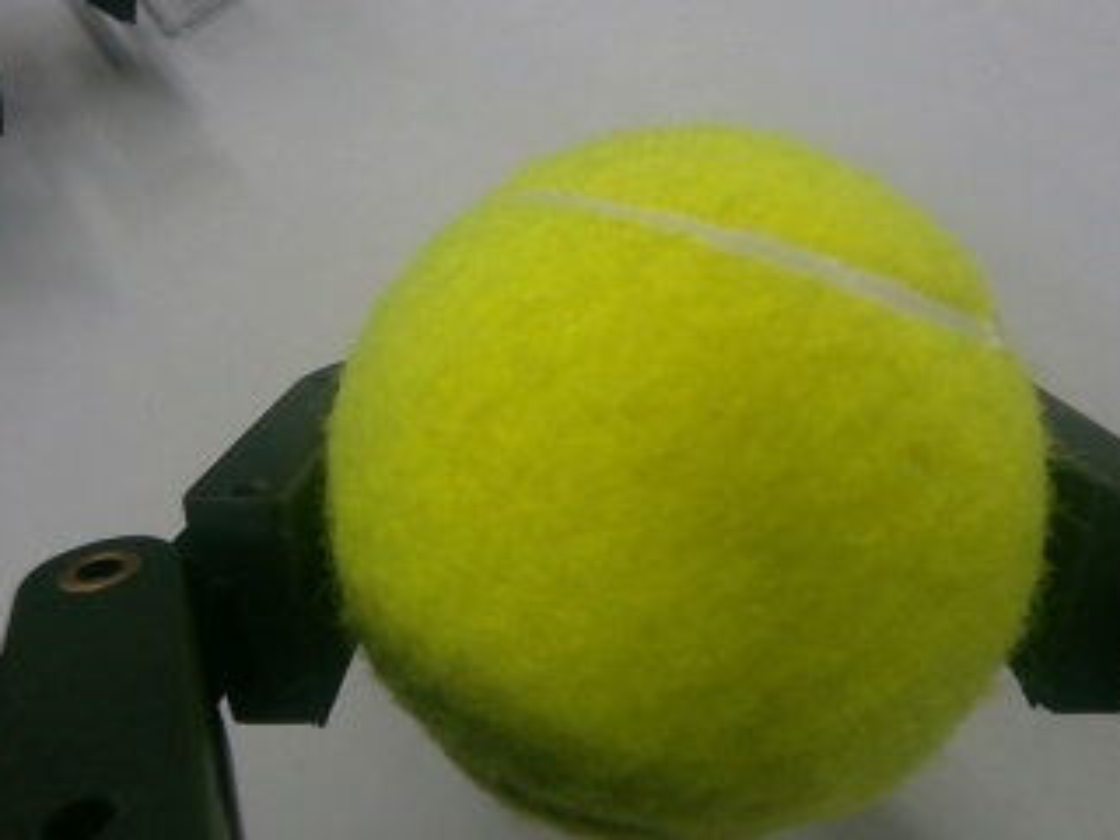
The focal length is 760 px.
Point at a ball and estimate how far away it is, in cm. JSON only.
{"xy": [680, 474], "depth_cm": 5.5}
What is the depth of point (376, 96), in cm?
25.2
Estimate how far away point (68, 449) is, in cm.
20.9
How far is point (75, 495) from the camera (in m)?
0.202
